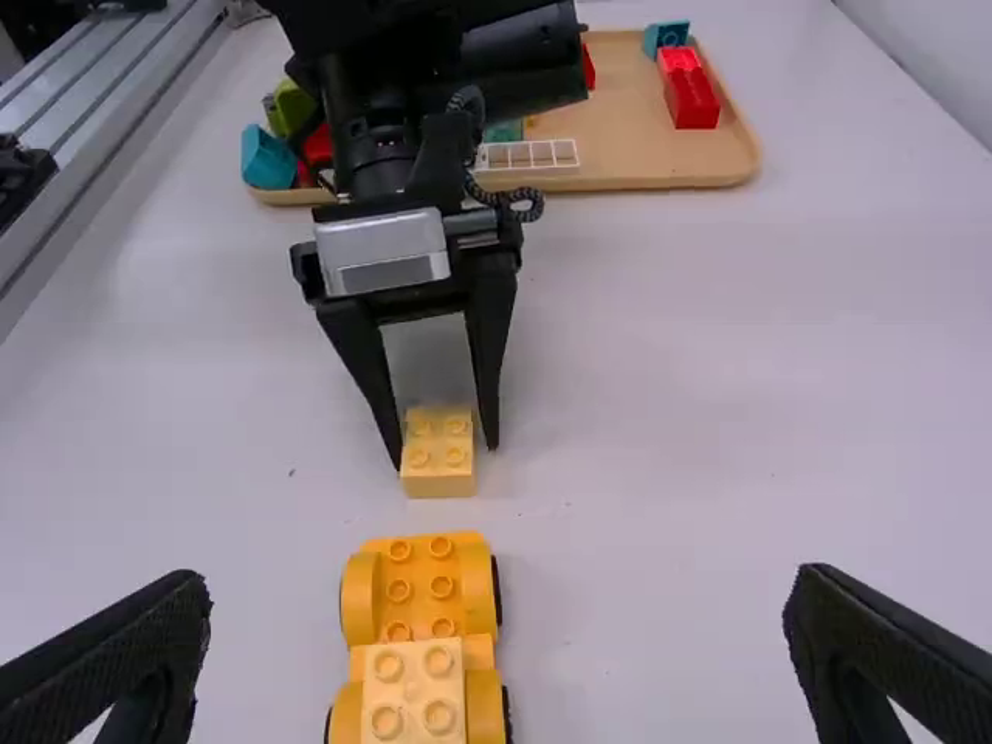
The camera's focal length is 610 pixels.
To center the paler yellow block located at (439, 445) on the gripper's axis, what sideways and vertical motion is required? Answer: 2.8 centimetres to the left, 7.4 centimetres down
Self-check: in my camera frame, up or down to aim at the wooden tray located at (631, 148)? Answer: Up
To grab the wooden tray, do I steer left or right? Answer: Right
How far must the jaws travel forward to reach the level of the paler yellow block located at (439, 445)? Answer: About 16.4 centimetres
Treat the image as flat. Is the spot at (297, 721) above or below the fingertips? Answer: Below
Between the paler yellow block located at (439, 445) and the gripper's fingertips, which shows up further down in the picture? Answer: The gripper's fingertips
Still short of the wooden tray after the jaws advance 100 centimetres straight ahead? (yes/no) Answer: No
